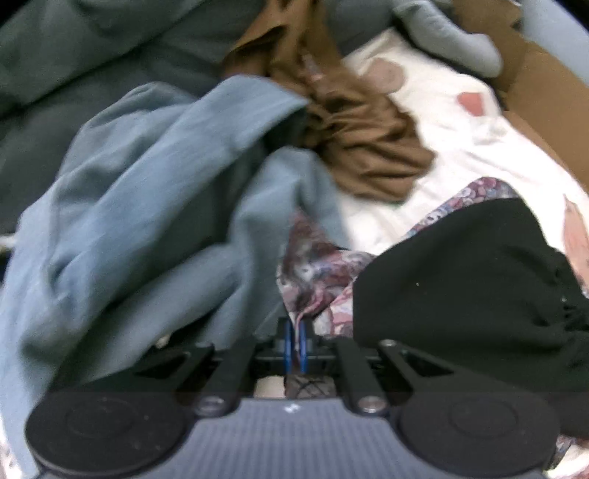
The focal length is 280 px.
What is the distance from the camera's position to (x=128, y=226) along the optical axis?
129mm

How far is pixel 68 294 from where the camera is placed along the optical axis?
9.7 centimetres

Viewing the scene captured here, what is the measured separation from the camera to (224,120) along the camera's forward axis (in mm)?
212

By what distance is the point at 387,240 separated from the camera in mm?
300

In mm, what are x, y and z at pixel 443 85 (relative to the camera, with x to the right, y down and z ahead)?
(262, -309, 347)

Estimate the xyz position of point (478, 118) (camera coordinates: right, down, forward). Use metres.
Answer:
(0.321, -0.251, 0.342)

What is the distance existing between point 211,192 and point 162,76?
212 mm

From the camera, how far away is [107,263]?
0.113m

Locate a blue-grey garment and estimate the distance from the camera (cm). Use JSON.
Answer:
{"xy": [147, 192], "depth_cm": 14.7}

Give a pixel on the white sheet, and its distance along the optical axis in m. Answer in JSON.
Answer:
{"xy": [434, 122], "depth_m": 0.356}

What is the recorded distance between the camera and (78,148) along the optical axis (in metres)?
0.186

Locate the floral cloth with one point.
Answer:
[313,265]

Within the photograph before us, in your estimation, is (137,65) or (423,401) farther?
(137,65)

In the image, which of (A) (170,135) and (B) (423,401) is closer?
(B) (423,401)

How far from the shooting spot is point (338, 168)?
316 mm

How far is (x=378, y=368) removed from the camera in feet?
0.286

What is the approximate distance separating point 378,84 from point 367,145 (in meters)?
0.180

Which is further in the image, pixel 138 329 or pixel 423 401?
pixel 138 329

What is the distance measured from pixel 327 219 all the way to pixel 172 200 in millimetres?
167

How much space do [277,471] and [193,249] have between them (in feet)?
0.527
